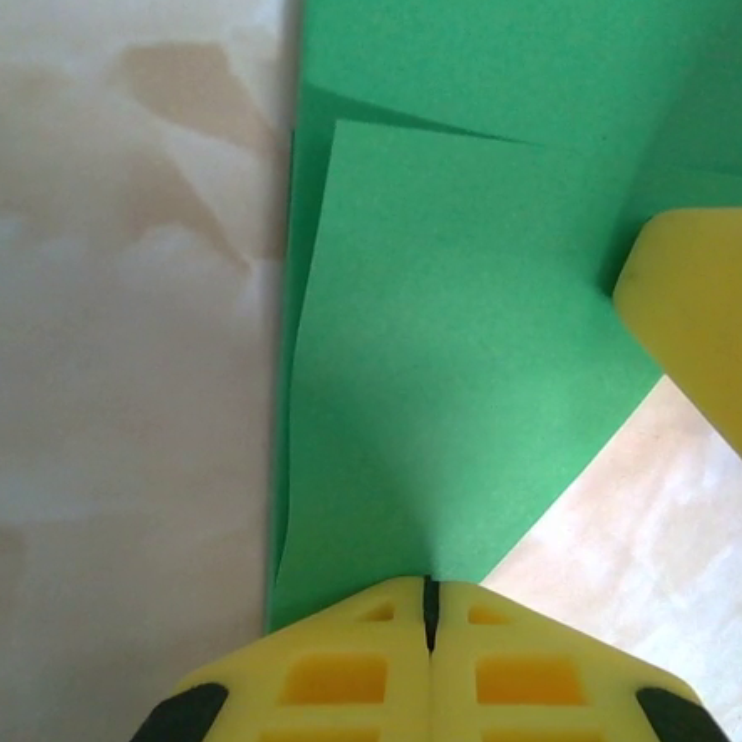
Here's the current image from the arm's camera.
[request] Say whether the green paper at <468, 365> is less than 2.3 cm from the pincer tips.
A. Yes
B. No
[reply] B
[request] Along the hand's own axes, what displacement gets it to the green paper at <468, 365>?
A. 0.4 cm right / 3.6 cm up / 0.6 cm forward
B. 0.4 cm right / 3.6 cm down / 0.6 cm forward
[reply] A
